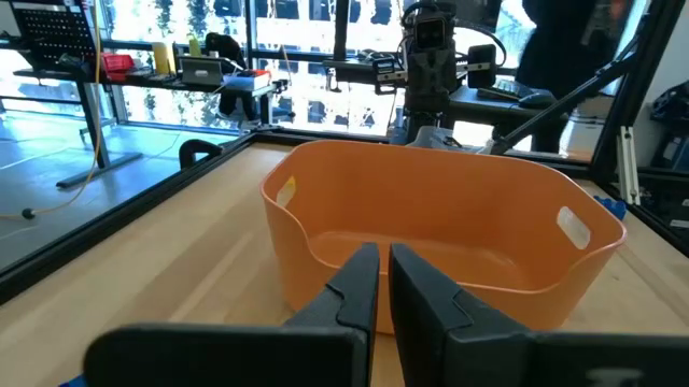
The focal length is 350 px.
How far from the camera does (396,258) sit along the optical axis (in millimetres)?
90

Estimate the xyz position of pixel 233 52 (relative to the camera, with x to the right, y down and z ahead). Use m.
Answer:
(-0.782, -0.988, 2.363)

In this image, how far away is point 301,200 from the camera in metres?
0.39

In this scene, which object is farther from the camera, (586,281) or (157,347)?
(586,281)

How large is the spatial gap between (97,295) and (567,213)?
46.4 cm

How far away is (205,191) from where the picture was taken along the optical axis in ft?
1.78

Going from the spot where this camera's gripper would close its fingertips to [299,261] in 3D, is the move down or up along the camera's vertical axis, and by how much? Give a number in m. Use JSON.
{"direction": "down", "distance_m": 0.034}

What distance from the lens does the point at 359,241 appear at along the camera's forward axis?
0.42 metres

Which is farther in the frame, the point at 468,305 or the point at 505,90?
the point at 505,90

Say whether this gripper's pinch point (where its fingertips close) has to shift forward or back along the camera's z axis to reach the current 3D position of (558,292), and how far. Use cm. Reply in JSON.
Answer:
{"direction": "forward", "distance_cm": 14.7}

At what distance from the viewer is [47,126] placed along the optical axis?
3686 mm

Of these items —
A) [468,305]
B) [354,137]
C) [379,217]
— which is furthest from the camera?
[354,137]

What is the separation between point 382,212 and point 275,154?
0.37 metres

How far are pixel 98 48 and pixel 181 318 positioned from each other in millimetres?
2224

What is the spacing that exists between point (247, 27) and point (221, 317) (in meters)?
3.59

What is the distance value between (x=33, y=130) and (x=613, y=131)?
4.84 meters

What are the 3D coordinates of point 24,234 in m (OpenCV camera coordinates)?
(-1.824, 0.216, 1.941)

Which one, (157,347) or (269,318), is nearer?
(157,347)

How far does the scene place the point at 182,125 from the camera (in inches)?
143.30

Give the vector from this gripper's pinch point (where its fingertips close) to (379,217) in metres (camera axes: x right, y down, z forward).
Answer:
(0.029, 0.007, 0.319)

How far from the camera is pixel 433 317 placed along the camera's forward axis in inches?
2.45

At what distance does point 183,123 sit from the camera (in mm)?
3633

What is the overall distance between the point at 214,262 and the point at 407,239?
23.0 centimetres

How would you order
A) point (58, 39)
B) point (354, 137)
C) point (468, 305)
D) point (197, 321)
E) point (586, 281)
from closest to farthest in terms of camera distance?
point (468, 305)
point (586, 281)
point (197, 321)
point (354, 137)
point (58, 39)

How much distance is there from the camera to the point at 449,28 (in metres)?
0.54

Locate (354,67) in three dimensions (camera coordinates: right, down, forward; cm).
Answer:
(2.4, -43.8, 117.4)

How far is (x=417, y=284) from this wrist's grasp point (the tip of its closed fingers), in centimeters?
3.5
